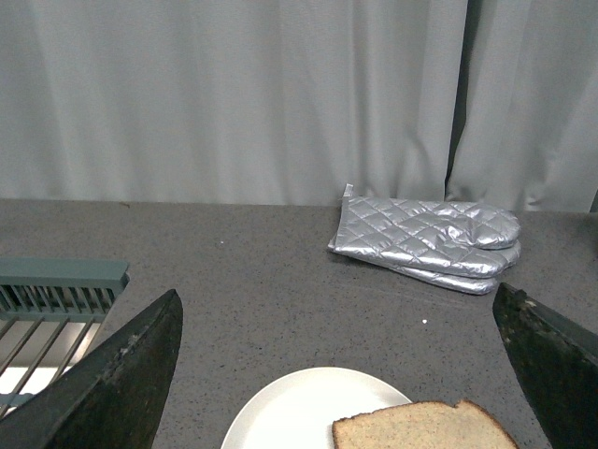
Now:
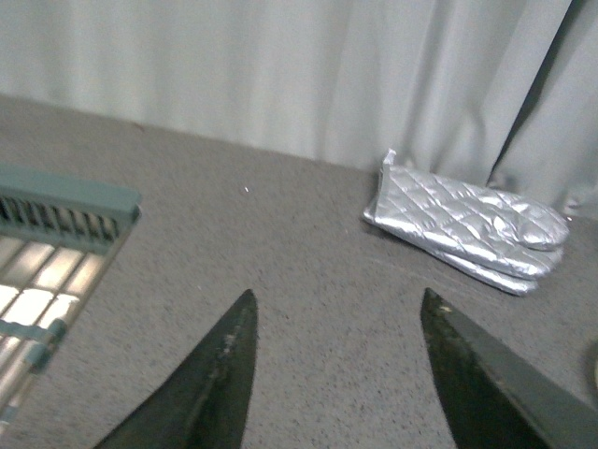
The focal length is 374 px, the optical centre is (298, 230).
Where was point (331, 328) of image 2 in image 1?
[300, 352]
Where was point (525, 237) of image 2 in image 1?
[479, 239]
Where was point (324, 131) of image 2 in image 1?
[285, 179]
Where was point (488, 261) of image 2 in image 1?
[443, 267]
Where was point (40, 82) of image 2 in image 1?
[40, 183]
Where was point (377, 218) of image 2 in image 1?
[337, 247]
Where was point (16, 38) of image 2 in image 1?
[17, 152]
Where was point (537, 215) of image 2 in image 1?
[489, 218]
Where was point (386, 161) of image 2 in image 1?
[345, 194]
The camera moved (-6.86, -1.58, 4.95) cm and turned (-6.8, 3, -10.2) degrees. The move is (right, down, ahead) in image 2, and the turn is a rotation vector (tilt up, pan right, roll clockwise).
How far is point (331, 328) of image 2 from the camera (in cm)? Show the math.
Match in image 1: (300, 352)
Lens distortion: small
With the camera's turn undone = (300, 352) rotated by (6.8, -3, 10.2) degrees = (264, 302)
Shift in x = 264 − 331 = -67 px
Pixels from centre = 264 − 298 = -34 px
Depth = (focal length × move right − pixels from centre × move ahead) / shift = (374 × (-6.86) − (-34) × 4.95) / (-67) = (-2565.64 − (-168.3)) / (-67) = -2397.34 / (-67) = 35.8 cm
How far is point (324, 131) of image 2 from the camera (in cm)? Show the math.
Match in image 1: (285, 179)
Lens distortion: small
With the camera's turn undone = (285, 179) rotated by (6.8, -3, 10.2) degrees = (278, 130)
Shift in x = 278 − 324 = -46 px
Pixels from centre = 278 − 298 = -20 px
Depth = (focal length × move right − pixels from centre × move ahead) / shift = (374 × (-6.86) − (-20) × 4.95) / (-46) = (-2565.64 − (-99)) / (-46) = -2466.64 / (-46) = 53.6 cm
